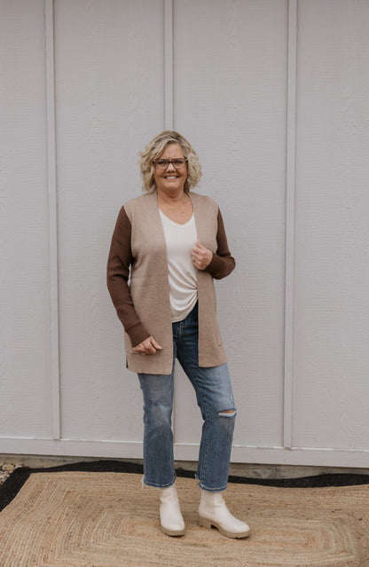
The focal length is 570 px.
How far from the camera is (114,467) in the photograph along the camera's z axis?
3311 mm

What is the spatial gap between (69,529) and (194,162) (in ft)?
5.93

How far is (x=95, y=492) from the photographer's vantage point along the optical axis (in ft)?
10.2

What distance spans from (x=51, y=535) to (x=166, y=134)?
1.90m

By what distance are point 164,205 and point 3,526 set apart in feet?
5.54

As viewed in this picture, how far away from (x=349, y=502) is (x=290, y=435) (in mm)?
459

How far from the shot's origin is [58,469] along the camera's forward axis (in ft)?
10.9

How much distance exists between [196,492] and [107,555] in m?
0.73

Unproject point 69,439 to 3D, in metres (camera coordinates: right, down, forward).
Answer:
(-0.68, 0.92, 3.38)

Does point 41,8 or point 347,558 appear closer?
point 347,558

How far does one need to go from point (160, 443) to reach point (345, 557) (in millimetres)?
947

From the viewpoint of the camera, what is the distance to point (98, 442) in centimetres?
335

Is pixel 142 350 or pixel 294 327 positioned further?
pixel 294 327

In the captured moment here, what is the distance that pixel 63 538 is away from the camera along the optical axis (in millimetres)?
2617

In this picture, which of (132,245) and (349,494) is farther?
(349,494)

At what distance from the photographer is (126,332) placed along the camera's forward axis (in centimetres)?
253

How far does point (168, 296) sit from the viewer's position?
2.48 metres

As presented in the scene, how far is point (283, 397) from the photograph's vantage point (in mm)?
3230

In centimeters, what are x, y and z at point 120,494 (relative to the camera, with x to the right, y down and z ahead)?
(-35, 114, 308)

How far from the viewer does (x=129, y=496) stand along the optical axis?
306cm

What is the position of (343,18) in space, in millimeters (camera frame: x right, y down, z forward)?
(846, -1409, 3035)
